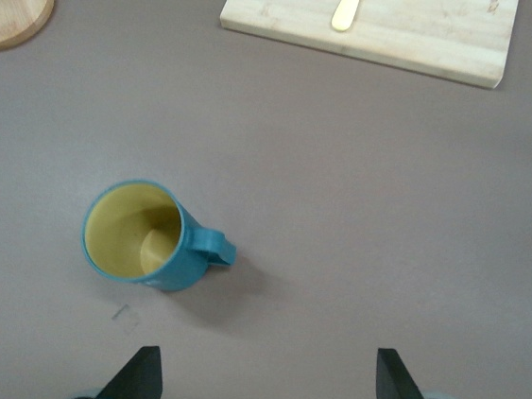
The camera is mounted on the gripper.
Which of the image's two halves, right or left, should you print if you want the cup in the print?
left

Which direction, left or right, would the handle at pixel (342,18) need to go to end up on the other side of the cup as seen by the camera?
left

